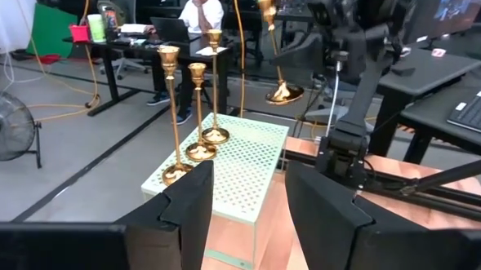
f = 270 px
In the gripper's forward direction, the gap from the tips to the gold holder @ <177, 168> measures 346 millimetres.
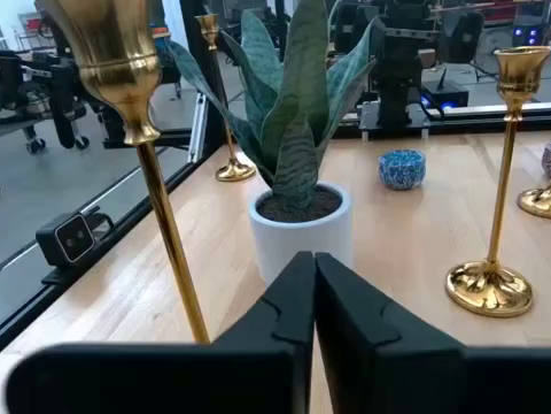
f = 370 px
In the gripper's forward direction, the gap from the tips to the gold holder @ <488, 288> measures 166 millimetres.
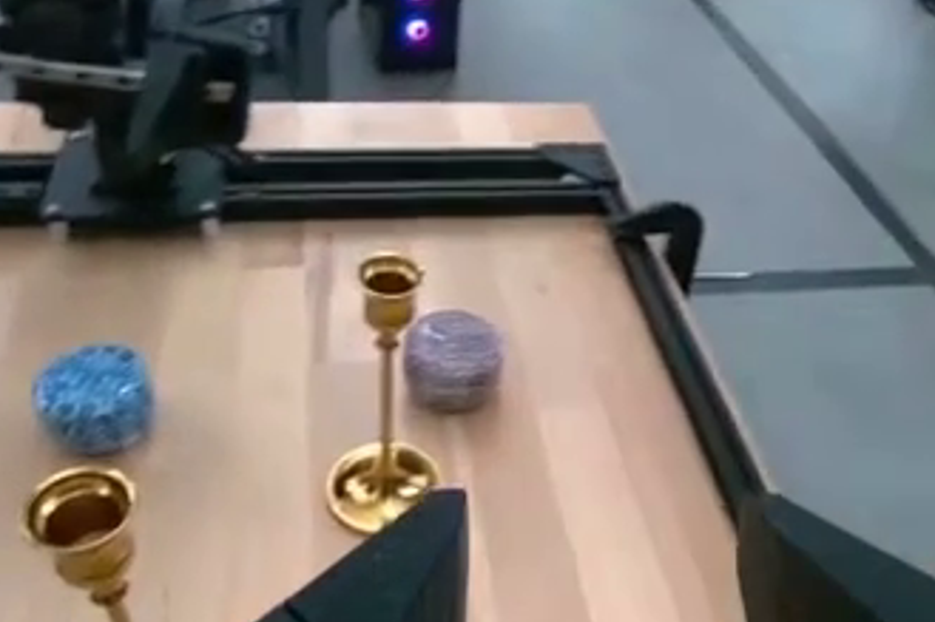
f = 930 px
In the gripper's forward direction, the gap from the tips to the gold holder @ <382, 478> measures 375 millimetres.
